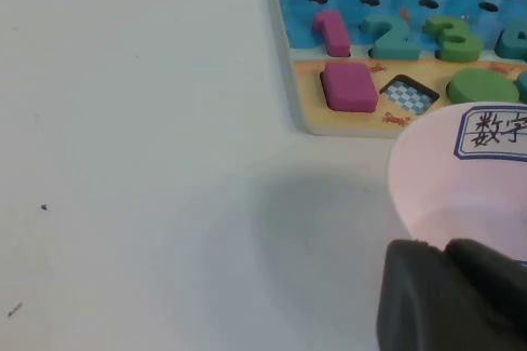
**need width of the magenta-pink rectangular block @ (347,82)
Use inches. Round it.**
1in.

